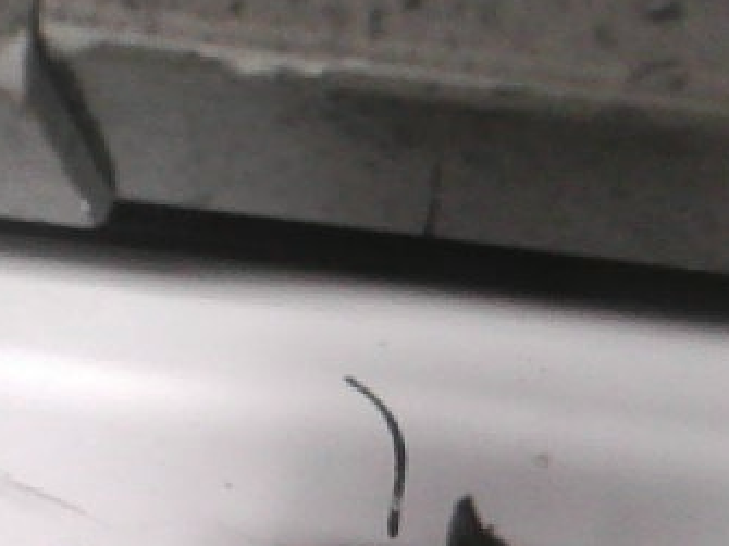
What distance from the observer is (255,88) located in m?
0.10

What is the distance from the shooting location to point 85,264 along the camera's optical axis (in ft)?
0.61

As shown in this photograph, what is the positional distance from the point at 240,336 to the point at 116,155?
73mm

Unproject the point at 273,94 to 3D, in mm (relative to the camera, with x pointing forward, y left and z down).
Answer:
(98, 8, -16)

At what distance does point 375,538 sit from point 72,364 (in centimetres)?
6.0

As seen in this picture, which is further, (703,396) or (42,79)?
(703,396)

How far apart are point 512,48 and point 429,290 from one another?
0.10 m

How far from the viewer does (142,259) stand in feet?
0.62

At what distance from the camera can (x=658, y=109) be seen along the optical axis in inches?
3.79

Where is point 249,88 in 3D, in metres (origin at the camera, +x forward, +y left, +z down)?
(0.097, 0.010, -0.017)

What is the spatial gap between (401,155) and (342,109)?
1.1cm

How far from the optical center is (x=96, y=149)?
0.12 m

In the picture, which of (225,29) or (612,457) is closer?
(225,29)

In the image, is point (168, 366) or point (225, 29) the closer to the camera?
point (225, 29)

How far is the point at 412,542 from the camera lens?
0.583ft

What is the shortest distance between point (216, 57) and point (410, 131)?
20 mm

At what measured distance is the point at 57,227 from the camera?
0.621 feet

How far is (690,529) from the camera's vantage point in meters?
0.18

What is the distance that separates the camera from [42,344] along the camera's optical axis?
18.2 cm

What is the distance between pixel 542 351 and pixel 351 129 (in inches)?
3.72

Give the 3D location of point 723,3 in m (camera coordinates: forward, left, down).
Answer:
(0.098, -0.031, -0.023)
